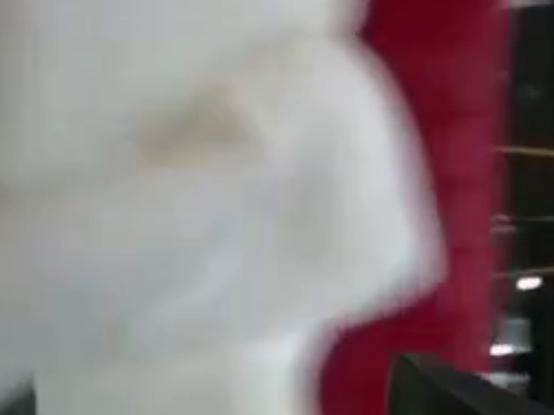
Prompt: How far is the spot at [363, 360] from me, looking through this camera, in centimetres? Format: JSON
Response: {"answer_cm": 35.4}

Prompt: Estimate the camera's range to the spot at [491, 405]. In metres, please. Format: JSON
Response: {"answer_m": 0.089}

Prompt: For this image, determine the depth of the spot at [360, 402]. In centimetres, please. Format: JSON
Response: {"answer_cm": 35.3}

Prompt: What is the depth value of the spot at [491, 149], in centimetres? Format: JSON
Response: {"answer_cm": 36.8}

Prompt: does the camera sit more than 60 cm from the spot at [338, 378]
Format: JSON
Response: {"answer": false}

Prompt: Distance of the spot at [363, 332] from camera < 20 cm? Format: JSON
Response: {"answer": false}

